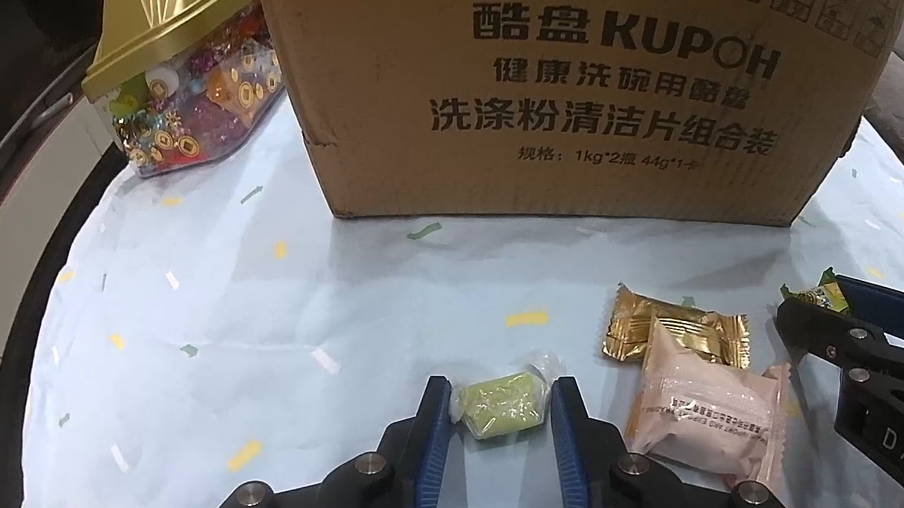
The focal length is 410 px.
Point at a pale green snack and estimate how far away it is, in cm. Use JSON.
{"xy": [507, 404], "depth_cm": 12.0}
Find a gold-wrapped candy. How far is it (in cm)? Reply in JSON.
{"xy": [716, 336], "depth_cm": 13.7}
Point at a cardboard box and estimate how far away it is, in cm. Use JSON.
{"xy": [606, 27], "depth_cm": 10.0}
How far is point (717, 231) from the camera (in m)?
0.172
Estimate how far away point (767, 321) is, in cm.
14.6
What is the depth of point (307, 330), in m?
0.143
